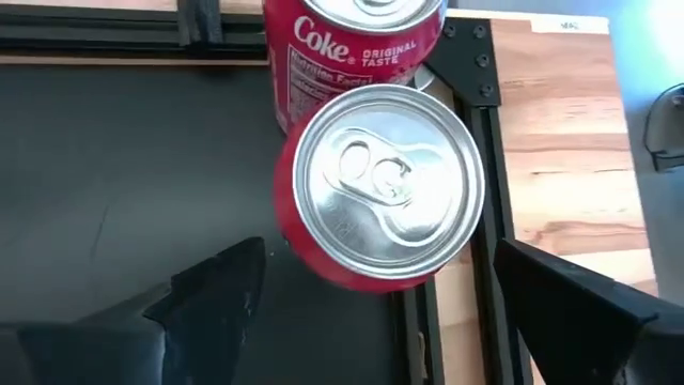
From the fingertips, how would one move along the gripper's axes to arrive at the red can seen at (376,193)? In millimeters, please.

left: 2 mm, up: 21 mm and back: 3 mm

